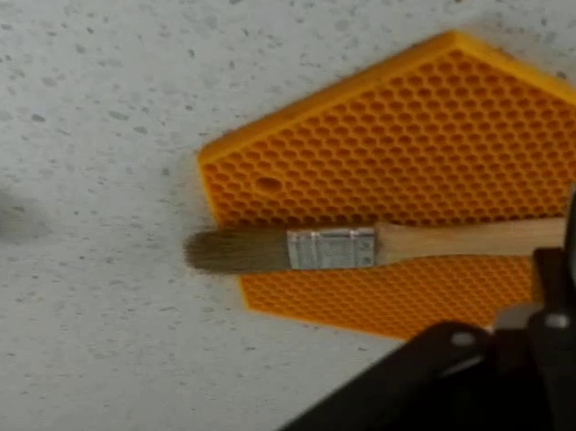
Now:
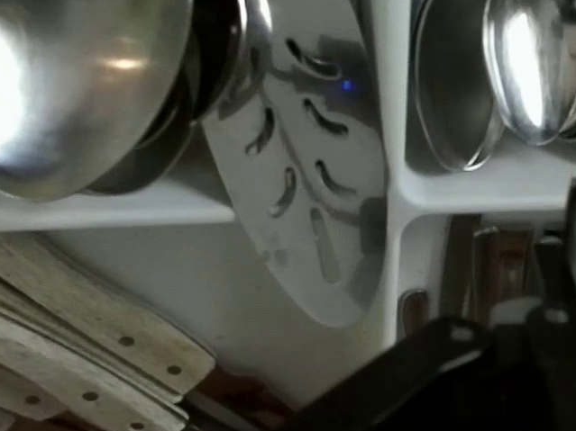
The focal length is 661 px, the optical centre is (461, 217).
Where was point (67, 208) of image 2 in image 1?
out of view
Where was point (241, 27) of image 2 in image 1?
out of view
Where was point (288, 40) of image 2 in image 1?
out of view
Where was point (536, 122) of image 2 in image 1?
out of view
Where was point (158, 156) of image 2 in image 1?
out of view
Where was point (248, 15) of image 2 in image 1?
out of view
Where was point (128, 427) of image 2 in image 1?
out of view
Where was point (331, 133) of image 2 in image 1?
out of view
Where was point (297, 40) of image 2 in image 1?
out of view
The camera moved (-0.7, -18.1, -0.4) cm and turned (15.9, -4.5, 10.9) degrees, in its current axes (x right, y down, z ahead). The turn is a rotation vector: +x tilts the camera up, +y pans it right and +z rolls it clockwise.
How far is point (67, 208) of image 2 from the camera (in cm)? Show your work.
Same point in image 1: out of view, so can't triangulate
Estimated depth ~ 19.1 cm
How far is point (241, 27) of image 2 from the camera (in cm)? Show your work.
Same point in image 1: out of view, so can't triangulate
Estimated depth ~ 17.3 cm
